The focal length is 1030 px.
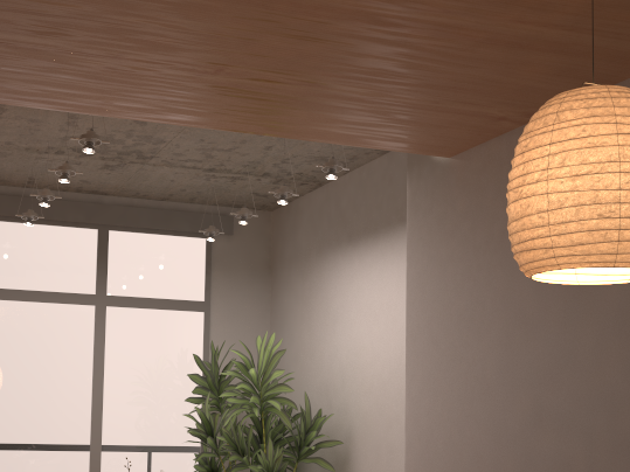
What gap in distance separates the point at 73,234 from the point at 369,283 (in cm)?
287

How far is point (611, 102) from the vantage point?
2.45 m

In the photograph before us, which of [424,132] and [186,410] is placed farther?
[186,410]

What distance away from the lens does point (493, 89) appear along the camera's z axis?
4422mm

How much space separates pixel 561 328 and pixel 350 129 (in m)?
1.36

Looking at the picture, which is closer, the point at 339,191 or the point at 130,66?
the point at 130,66

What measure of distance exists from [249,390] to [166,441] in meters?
1.65

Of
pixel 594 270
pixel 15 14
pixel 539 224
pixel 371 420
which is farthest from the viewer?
pixel 371 420

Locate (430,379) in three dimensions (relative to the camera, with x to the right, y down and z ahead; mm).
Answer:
(610, 760, 5476)

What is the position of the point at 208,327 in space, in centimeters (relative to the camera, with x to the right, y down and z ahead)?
(-98, 85, 943)

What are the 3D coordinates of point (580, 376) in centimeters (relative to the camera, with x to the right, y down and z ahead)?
(110, 59, 436)

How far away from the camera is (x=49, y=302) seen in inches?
350

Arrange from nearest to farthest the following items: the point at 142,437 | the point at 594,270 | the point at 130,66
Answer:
the point at 594,270, the point at 130,66, the point at 142,437

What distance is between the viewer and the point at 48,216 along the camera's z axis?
8.97m

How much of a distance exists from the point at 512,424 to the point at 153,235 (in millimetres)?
5263

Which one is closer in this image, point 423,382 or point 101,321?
point 423,382

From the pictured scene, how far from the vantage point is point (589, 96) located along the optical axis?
8.13 ft

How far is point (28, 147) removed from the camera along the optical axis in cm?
767

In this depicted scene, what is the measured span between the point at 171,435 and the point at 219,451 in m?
0.86

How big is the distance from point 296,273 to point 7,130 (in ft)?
9.93

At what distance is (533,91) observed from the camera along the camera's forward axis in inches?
175

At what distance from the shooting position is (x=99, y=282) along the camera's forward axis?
9.10 meters

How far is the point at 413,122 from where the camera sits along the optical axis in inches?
192
